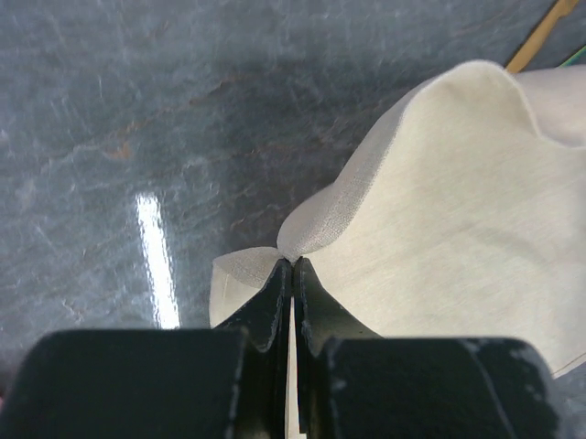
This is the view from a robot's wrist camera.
Q: How do point (x=417, y=312) and point (x=337, y=122) compare, which is closer to the camera?
A: point (x=337, y=122)
Q: How do point (x=197, y=126) and point (x=263, y=325) compare, which is closer to the camera?
A: point (x=263, y=325)
Q: Camera-to-point (x=415, y=178) range? A rough figure will do. Spell it out.
A: thirty-five centimetres
Q: Checking: how far is point (x=174, y=321) from point (x=415, y=178)? A rough figure will do. Spell it out.
A: twenty-six centimetres
Q: Guess how far point (x=174, y=321) is from the lens. A rough figure will do. Spell it out.
A: thirty-two centimetres
Q: I'd like the distance from the camera to point (x=558, y=123). A rough figure will do. Spell it out.
A: thirty-seven centimetres
